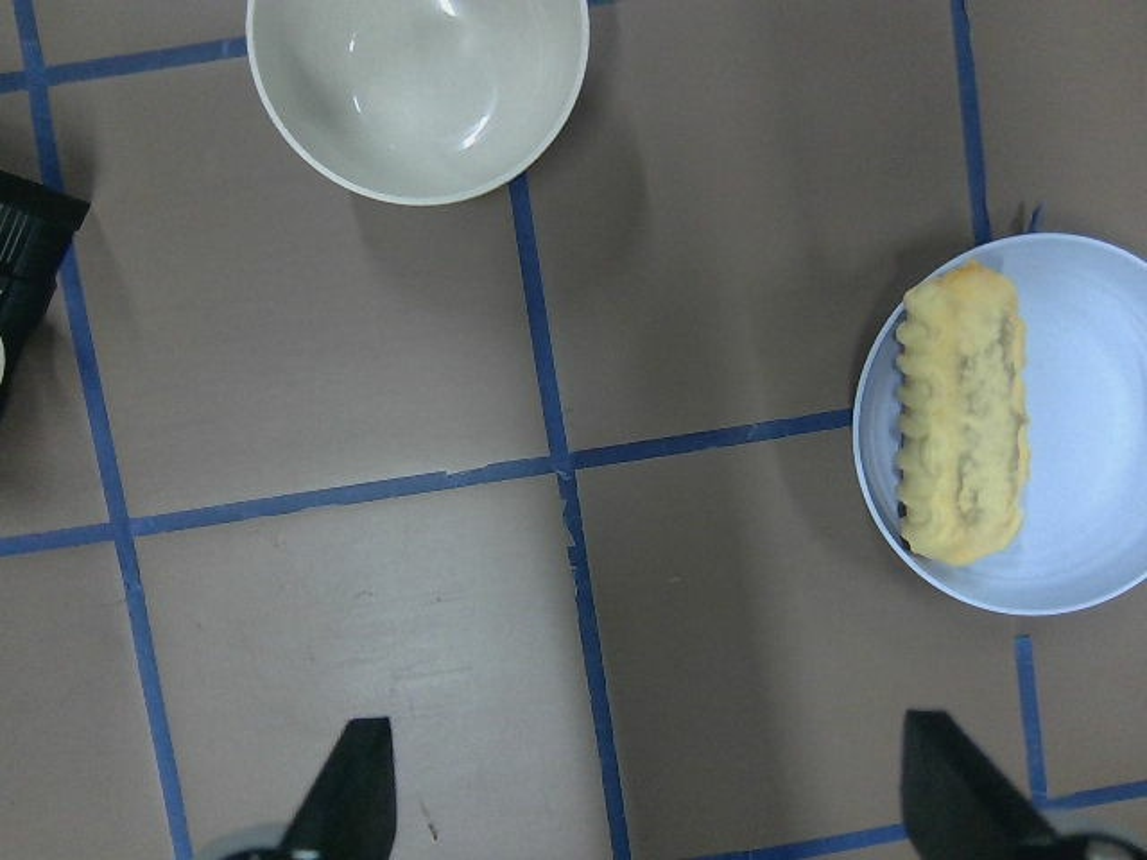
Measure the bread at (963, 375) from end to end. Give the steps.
Actual size ≈ 15.0 cm
Endpoints: (963, 266), (963, 565)
Apparent size = 565 - 266 = 299 px
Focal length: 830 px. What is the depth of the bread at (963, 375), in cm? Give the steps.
Distance from the camera = focal length * actual size / apparent size = 830 * 15.0 / 299 = 41.6 cm
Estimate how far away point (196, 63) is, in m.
0.428
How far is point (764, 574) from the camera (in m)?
0.459
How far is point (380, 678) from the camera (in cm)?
45.7
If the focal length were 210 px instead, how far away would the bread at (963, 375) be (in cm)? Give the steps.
Distance from the camera = focal length * actual size / apparent size = 210 * 15.0 / 299 = 10.5 cm
